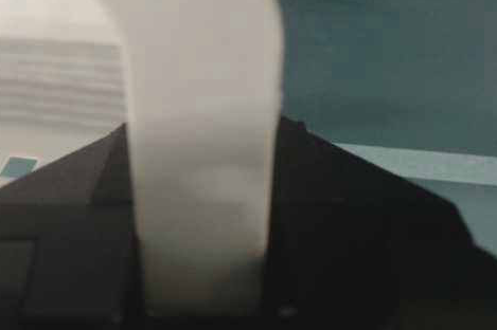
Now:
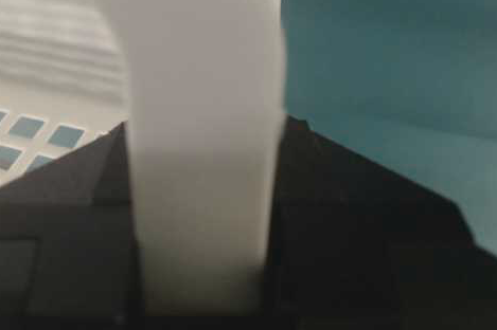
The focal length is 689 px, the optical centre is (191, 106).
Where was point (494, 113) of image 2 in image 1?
out of view
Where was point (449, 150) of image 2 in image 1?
out of view
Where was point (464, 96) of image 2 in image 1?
out of view
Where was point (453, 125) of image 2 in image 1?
out of view
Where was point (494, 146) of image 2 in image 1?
out of view
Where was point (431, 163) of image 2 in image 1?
out of view
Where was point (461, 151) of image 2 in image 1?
out of view
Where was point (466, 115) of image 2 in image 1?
out of view
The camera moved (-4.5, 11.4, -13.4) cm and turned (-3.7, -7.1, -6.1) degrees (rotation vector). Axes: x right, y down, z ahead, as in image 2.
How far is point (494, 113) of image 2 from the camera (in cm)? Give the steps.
In image 1: out of view, so can't triangulate
Depth by eye ~ 41.9 cm
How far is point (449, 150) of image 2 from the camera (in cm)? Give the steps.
In image 1: out of view, so can't triangulate
Depth by eye ~ 44.7 cm
